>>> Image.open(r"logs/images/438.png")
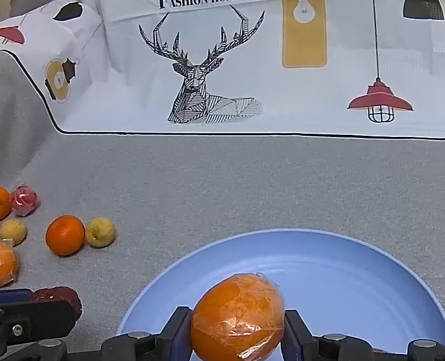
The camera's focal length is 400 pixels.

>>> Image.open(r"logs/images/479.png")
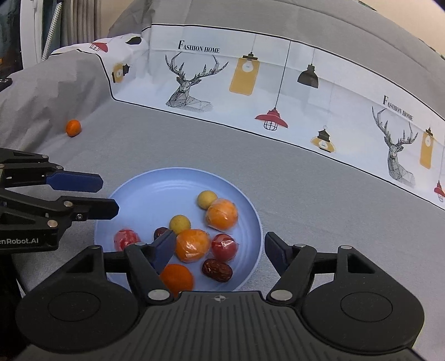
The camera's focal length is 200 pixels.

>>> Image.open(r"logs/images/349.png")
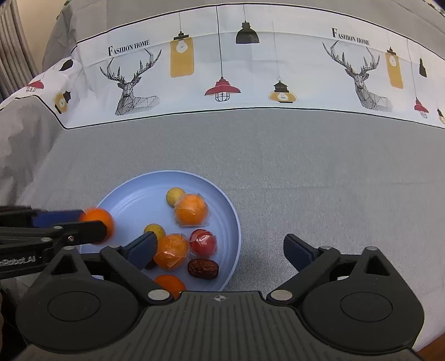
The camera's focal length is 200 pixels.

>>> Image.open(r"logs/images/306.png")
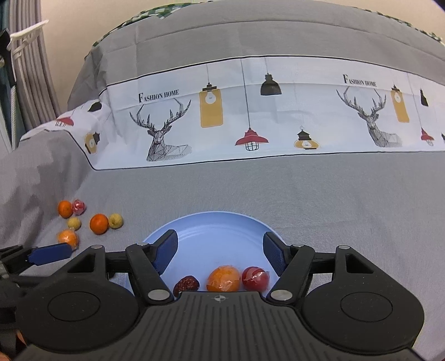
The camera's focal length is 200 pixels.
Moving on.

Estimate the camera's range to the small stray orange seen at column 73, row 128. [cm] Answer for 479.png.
Approximately 36.3cm.
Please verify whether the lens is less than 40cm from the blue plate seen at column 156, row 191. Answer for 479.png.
Yes.
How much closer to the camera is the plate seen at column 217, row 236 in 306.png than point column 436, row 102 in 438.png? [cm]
17.2cm.
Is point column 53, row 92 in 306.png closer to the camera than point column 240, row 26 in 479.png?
No.
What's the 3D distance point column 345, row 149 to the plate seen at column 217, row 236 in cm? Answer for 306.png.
Approximately 38.4cm.
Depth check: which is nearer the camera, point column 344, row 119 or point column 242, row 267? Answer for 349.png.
Point column 242, row 267.
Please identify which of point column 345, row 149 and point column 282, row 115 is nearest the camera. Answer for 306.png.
Point column 345, row 149.
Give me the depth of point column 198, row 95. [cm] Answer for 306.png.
Approximately 54.5cm.
